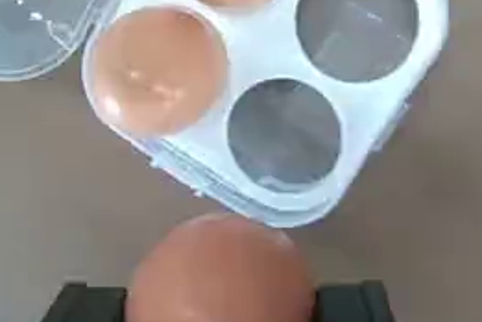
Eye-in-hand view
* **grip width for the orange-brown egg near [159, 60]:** 44 mm.
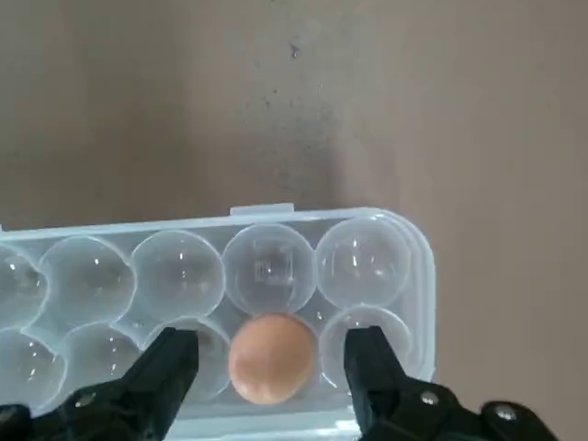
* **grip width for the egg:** 43 mm.
